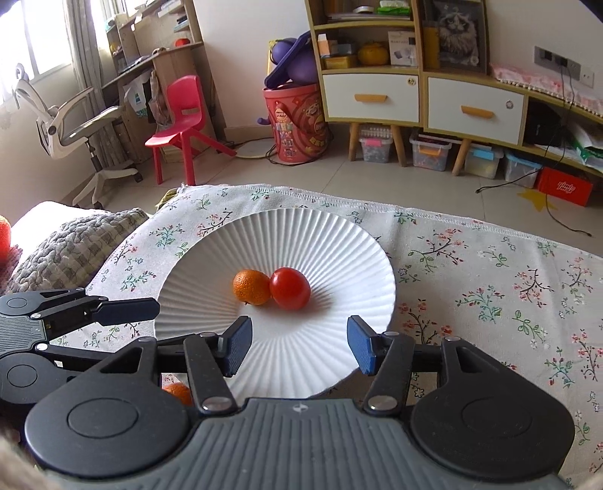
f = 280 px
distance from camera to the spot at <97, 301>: 6 inches
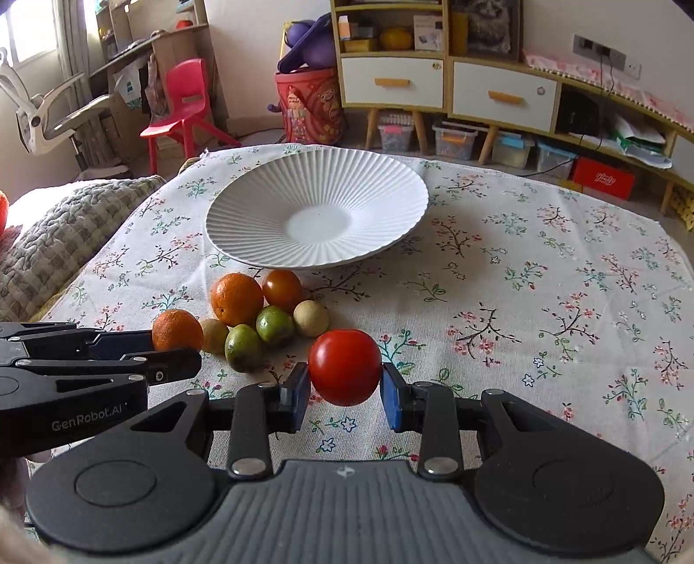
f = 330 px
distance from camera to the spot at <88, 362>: 4 inches
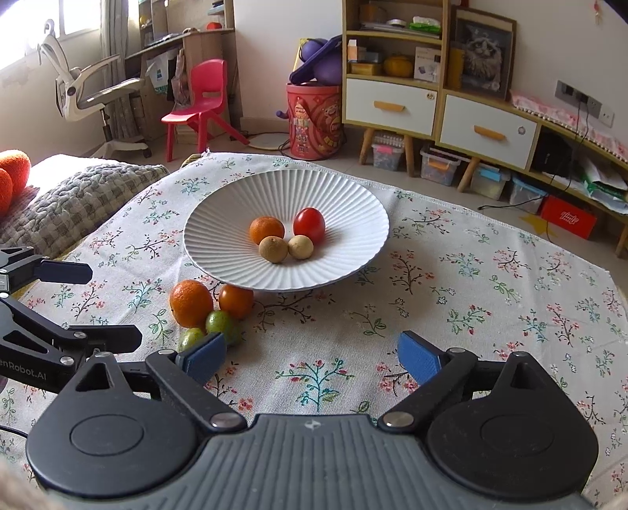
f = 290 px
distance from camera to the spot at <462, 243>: 13 inches
